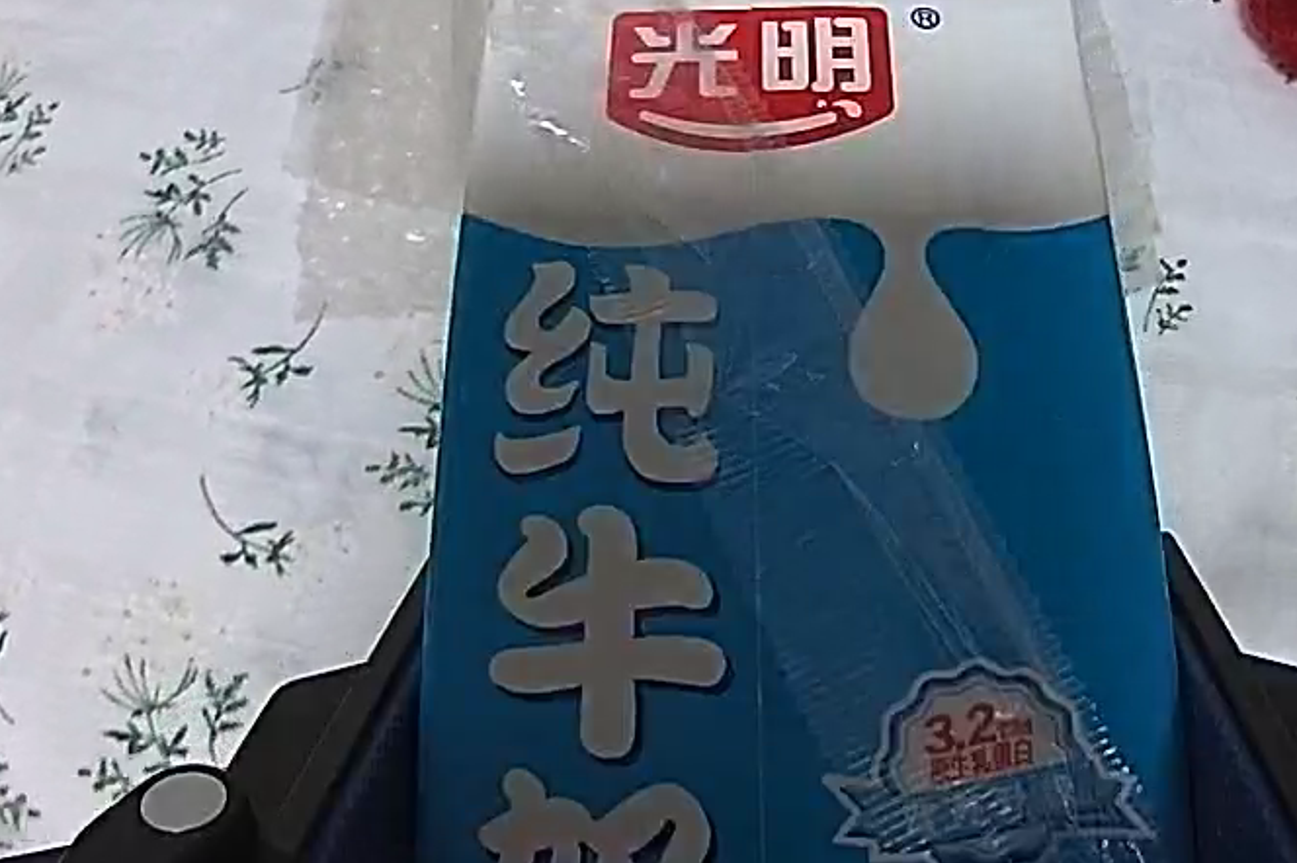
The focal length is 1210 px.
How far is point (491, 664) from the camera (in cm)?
9.0
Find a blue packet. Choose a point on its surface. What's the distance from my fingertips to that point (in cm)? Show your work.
Where the fingertips would meet: pixel (795, 594), depth ≈ 13.1 cm
Blue packet: pixel (803, 666), depth ≈ 9.2 cm
Forward = object depth − fingertip depth = 9.2 − 13.1 = -3.9 cm
Right of the fingertips ≈ 0.1 cm
Down from the fingertips ≈ -0.4 cm
Straight-line distance = √(forward² + right² + down²) = √((-3.9)² + 0.1² + (-0.4)²) = 3.9 cm
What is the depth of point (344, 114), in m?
0.303
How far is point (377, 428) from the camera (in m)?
0.264
